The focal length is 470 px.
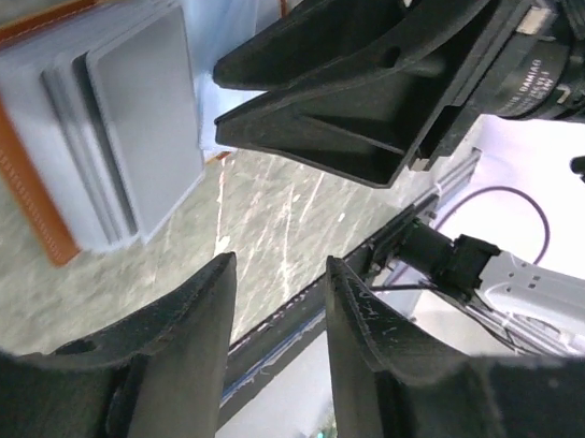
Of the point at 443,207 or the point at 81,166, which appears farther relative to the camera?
the point at 443,207

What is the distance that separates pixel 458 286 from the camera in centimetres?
58.4

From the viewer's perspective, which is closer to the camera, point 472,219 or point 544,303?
point 544,303

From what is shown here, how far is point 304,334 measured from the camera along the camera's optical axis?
0.539 meters

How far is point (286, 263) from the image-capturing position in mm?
418

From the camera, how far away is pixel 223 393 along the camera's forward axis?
449 millimetres

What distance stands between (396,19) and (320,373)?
59.2cm

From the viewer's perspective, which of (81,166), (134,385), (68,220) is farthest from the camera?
(68,220)

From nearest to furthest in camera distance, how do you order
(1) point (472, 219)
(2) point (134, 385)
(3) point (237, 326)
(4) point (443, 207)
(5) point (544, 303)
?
(2) point (134, 385), (3) point (237, 326), (5) point (544, 303), (4) point (443, 207), (1) point (472, 219)

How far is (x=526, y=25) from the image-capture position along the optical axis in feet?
0.493

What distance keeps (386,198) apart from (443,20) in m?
0.406

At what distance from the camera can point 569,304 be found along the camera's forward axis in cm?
47.1

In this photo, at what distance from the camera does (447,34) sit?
150 millimetres

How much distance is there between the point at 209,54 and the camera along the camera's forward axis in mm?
214

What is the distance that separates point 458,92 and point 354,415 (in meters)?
0.140

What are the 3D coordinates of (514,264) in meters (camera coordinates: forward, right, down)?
(0.542, 0.262, 0.054)

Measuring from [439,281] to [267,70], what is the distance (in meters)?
0.471

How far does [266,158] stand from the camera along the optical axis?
1.015 ft

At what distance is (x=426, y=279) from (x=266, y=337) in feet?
0.918

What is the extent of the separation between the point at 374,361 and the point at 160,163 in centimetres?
15.9

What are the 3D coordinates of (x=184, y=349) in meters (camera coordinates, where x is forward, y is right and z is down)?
(0.080, -0.019, 0.022)

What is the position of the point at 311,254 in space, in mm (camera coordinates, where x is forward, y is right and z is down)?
(453, 19, 35)

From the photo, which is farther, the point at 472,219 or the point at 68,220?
the point at 472,219
